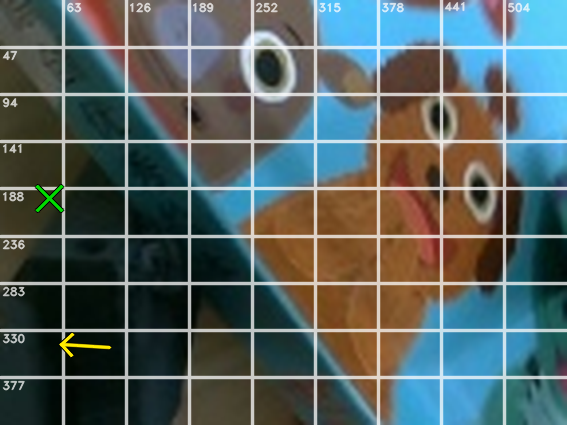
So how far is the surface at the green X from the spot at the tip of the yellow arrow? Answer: 4.6 centimetres.
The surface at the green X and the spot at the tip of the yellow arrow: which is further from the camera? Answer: The surface at the green X.
